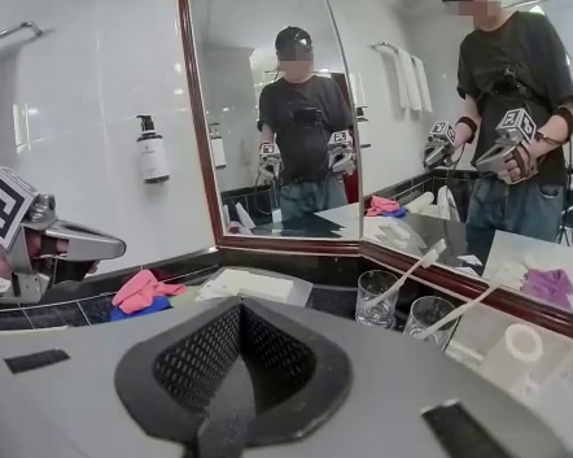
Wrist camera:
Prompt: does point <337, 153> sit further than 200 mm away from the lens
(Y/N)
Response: Y

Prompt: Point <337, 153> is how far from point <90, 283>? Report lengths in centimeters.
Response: Approx. 72.7 cm

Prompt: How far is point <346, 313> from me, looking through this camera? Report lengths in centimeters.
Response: Approx. 42.5 cm

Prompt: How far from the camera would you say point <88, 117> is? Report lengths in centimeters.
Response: Approx. 27.5 cm

